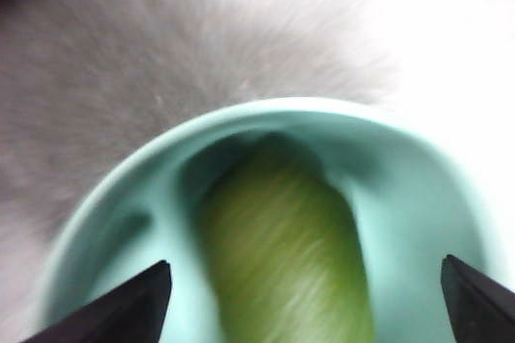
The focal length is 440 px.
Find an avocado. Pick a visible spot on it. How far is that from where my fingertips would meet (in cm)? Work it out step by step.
Where the fingertips would meet: at (312, 270), depth: about 12.3 cm
Avocado: at (286, 275), depth: about 12.1 cm
Forward = object depth - fingertip depth = 12.1 - 12.3 = -0.2 cm
Right of the fingertips: about -0.7 cm
Down from the fingertips: about 0.1 cm
Straight-line distance = sqrt(forward^2 + right^2 + down^2) = sqrt((-0.2)^2 + (-0.7)^2 + 0.1^2) = 0.7 cm
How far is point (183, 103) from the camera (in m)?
0.150
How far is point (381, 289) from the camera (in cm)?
17.9
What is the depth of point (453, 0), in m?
0.166
